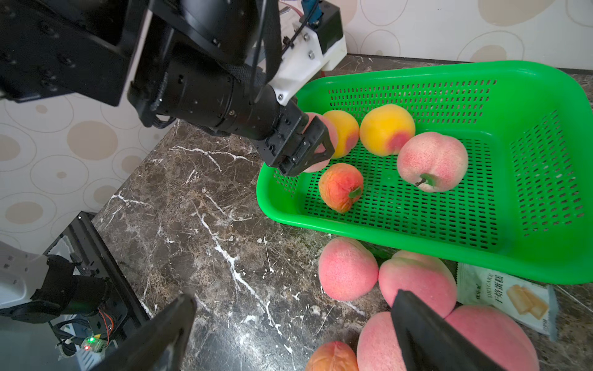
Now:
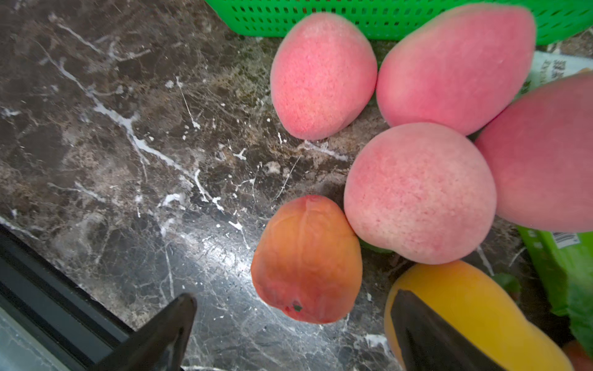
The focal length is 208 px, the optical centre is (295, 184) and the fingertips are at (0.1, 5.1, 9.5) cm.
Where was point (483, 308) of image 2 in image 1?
out of view
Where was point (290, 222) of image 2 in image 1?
[324, 362]
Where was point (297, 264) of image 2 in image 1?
out of view
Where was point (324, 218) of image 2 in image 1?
[343, 364]
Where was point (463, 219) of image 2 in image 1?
out of view
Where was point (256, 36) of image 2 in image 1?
[310, 228]
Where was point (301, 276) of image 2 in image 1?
out of view
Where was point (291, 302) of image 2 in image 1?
out of view
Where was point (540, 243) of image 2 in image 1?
out of view
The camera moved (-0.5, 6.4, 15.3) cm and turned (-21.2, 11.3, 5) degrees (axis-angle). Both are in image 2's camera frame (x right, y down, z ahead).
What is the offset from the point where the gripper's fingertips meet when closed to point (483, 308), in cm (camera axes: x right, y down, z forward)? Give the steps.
In image 1: out of view, so can't triangulate
Estimated depth ≈ 10.1 cm
Right of the camera ≈ 9.2 cm
Down from the camera ≈ 5.7 cm
From the fingertips = (right, down, depth) - fingertips = (9.2, 5.7, 10.1) - (0.1, 5.1, 9.5) = (9.1, 0.6, 0.6) cm
Between the fingers? no
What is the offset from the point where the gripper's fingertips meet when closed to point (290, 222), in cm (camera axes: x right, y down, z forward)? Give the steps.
In image 1: (324, 362)
Lens distortion: small, but non-square pixels can throw off triangulation
Estimated depth ≈ 12.9 cm
Right of the camera ≈ -0.3 cm
Down from the camera ≈ 2.2 cm
From the fingertips = (right, down, depth) - fingertips = (-0.3, 2.2, 12.9) - (0.1, 5.1, 9.5) = (-0.4, -2.9, 3.4) cm
Between the fingers? no
